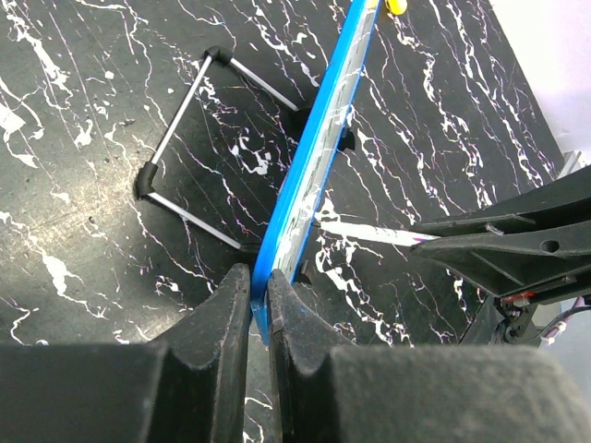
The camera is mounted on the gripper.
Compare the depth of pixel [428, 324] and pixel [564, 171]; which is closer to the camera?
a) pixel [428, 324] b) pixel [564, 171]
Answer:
a
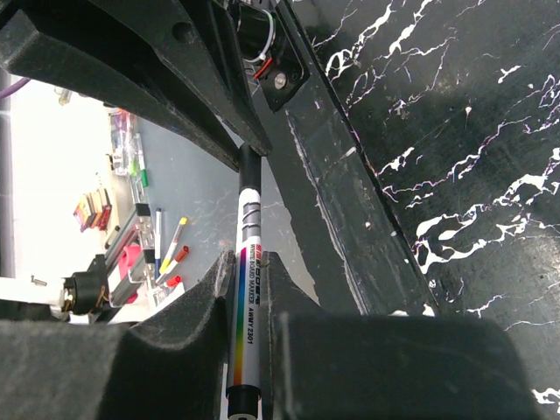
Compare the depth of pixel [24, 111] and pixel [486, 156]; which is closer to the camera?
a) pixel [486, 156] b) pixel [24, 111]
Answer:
a
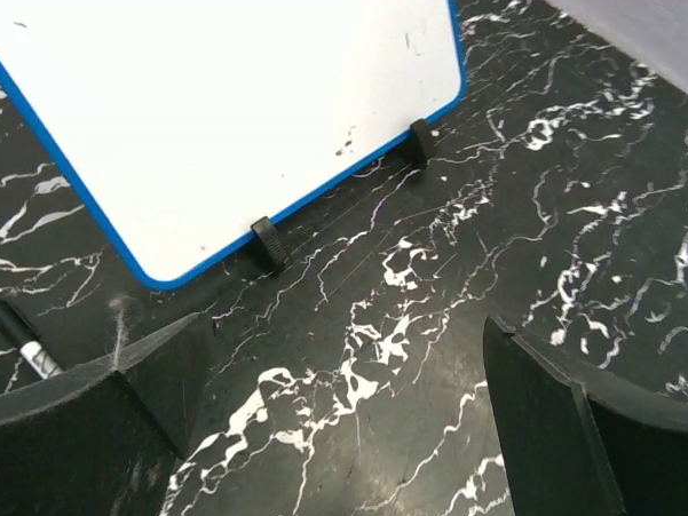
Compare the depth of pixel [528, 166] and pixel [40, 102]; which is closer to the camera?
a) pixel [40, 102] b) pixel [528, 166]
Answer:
a
